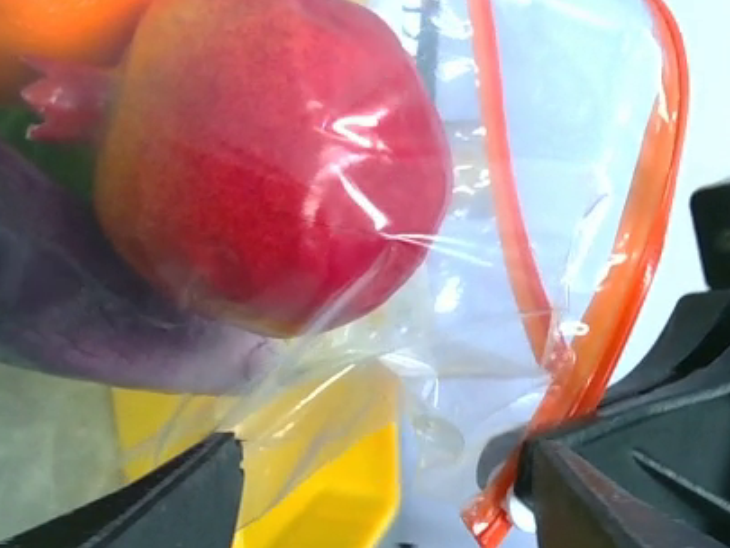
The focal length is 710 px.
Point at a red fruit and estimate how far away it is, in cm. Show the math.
Position in the image: (274, 170)
Opposite edges: (116, 76), (434, 235)
Size in the image = √((434 - 116)² + (235 - 76)²) = 356 px
Real size ≈ 6.5 cm
Distance from the camera = focal length · real size / size in the image = 710 · 6.5 / 356 = 13.0 cm
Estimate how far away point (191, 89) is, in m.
0.123
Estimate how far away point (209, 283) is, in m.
0.135
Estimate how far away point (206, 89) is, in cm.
12.3
